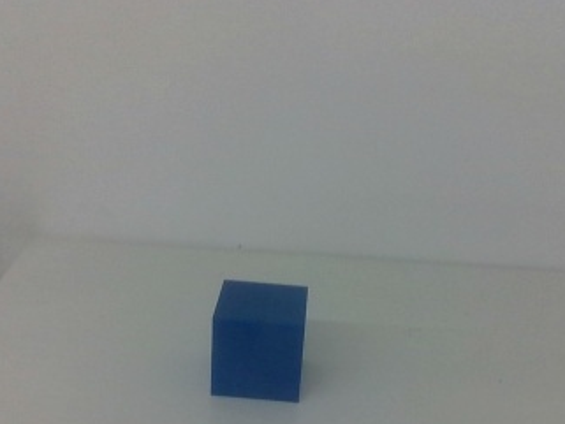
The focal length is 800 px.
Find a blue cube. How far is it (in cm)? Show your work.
Position in the image: (259, 342)
Endpoints: (253, 397), (262, 281)
Size in the image = sqrt((262 - 253)^2 + (397 - 281)^2) = 116 px
Real size ≈ 6.8 cm
Depth = focal length * real size / size in the image = 800 * 6.8 / 116 = 46.9 cm
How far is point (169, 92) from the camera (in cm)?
59.0
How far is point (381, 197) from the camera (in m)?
0.622
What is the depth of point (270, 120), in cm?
59.7
